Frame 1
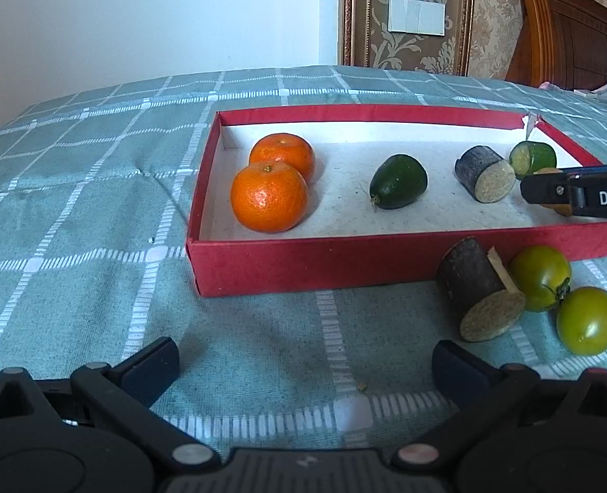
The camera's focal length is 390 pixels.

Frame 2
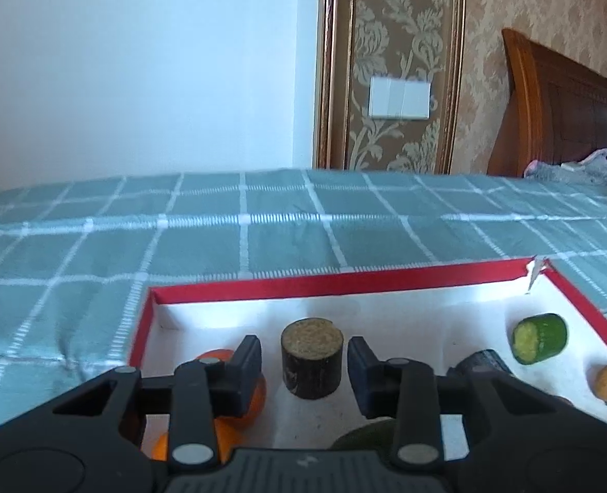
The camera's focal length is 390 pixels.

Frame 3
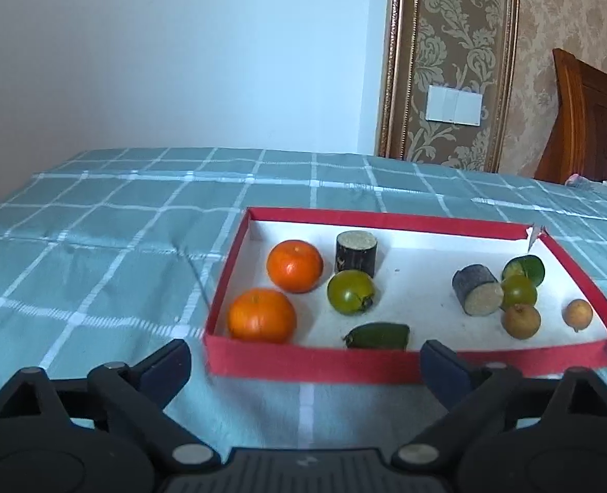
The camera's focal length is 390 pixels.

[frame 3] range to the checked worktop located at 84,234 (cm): 36.7
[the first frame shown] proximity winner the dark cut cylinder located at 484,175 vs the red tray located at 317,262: red tray
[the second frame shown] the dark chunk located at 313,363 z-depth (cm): 19.0
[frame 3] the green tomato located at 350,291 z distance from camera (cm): 26.5
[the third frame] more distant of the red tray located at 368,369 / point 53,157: point 53,157
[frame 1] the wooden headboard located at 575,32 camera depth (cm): 92.3
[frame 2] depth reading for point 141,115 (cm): 68.6
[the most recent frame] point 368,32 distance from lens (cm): 82.7
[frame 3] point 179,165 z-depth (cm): 58.3
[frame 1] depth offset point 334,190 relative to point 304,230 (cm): 3.7
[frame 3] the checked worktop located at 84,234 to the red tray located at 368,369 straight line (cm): 32.5
